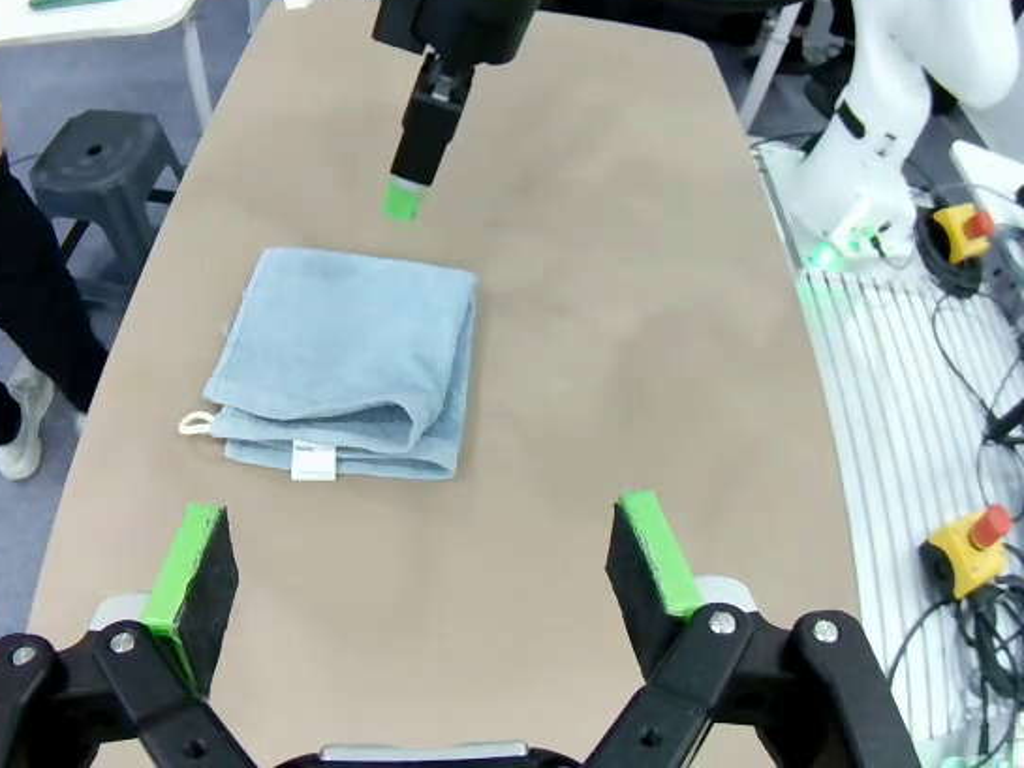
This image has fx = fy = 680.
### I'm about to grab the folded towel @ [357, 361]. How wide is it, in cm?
About 19.3 cm across.

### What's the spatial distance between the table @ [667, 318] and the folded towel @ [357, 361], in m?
The distance is about 0.265 m.

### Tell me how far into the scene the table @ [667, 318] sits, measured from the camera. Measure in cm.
The table @ [667, 318] sits about 55.8 cm away.

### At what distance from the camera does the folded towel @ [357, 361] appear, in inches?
I'd estimate 20.5 in.

